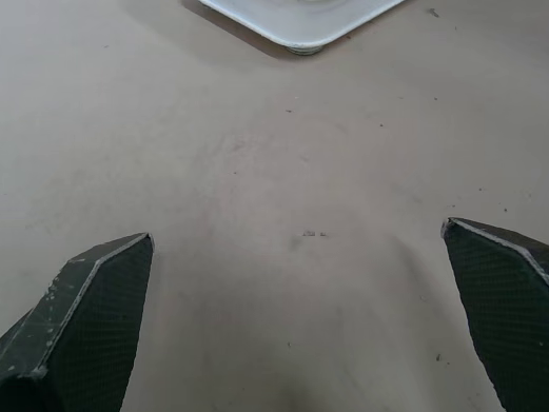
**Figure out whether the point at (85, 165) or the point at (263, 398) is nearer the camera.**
point at (263, 398)

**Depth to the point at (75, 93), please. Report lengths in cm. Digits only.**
16.2

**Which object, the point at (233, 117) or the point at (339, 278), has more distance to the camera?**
point at (233, 117)

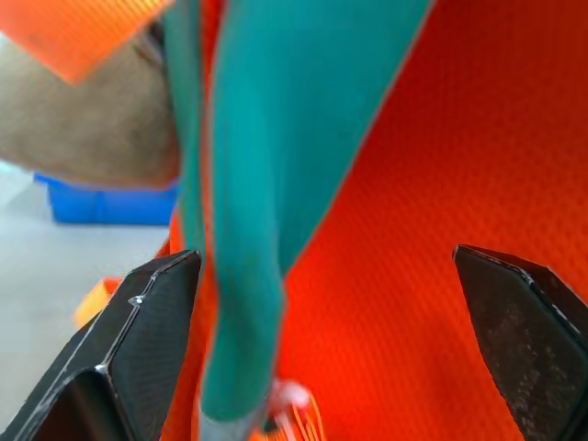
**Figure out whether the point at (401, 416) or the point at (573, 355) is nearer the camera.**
point at (573, 355)

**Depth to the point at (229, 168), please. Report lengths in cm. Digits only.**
8.4

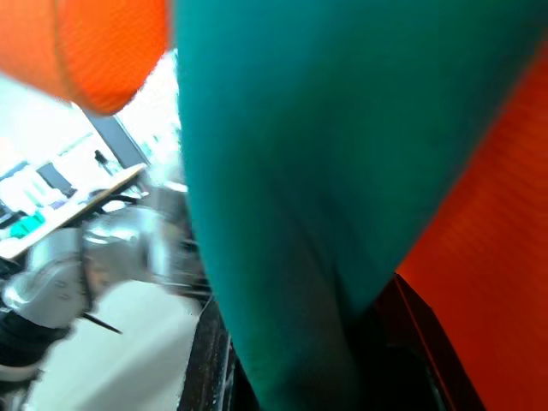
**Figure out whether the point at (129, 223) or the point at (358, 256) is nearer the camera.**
point at (358, 256)

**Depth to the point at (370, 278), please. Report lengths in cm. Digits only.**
6.3

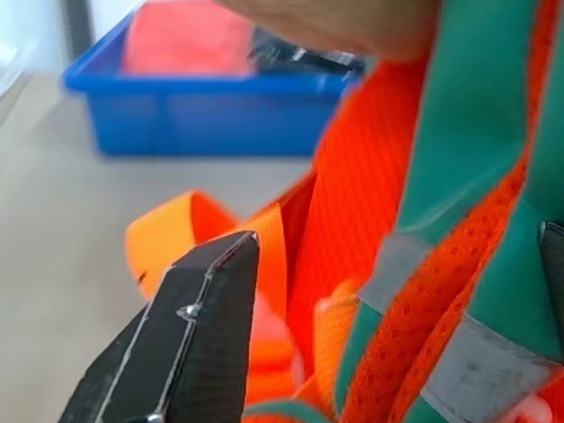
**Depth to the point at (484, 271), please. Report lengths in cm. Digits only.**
9.4

